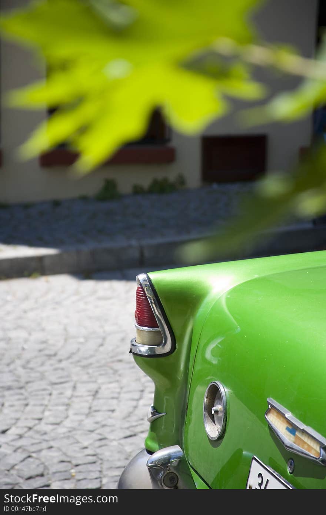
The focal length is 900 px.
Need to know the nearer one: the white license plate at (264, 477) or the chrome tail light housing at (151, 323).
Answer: The white license plate is nearer the lens.
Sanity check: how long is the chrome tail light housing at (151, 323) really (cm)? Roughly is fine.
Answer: I'd say 25 centimetres.
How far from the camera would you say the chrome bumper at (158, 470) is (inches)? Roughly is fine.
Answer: That's 101 inches.
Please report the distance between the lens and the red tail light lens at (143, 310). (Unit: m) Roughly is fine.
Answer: Close to 2.72 metres.
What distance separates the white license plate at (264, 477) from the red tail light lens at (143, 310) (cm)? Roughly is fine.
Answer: My estimate is 74 centimetres.
